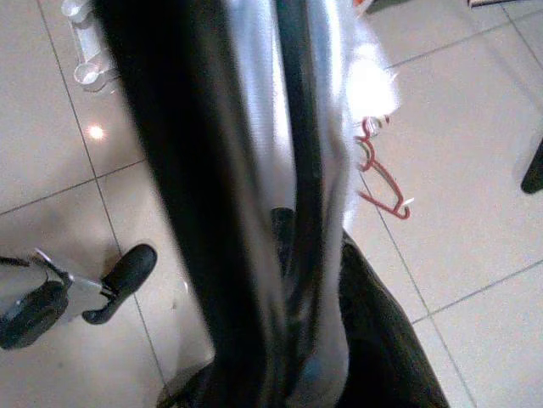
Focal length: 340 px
Query: From where this photo was taken, how far away is the point at [30, 177]?
Result: ~76.7 centimeters
Query: From where this photo was taken, how far away is the point at [222, 169]?
Result: ~9.5 centimeters
Query: From where this photo was taken, how far away is the point at [159, 391]?
Result: ~67.2 centimeters
Query: From where this photo was taken, how far away is the point at [204, 96]?
Result: ~9.0 centimeters
Query: From where this photo was taken, how far away is the point at [451, 226]?
Result: ~75.5 centimeters
Query: From where this photo was taken, how far away is the point at [165, 138]?
Result: ~9.0 centimeters
Query: what is distance between the point at [159, 391] and the point at [451, 226]
Result: ~70.3 centimeters
